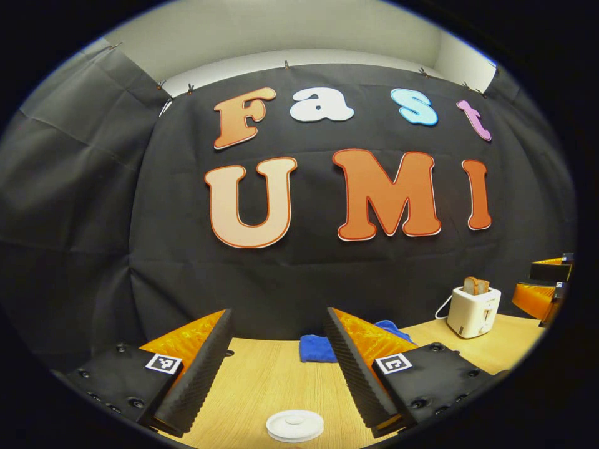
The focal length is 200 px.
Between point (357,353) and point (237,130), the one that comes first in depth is point (357,353).
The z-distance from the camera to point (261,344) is 56.3 centimeters.
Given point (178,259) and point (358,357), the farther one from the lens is point (178,259).
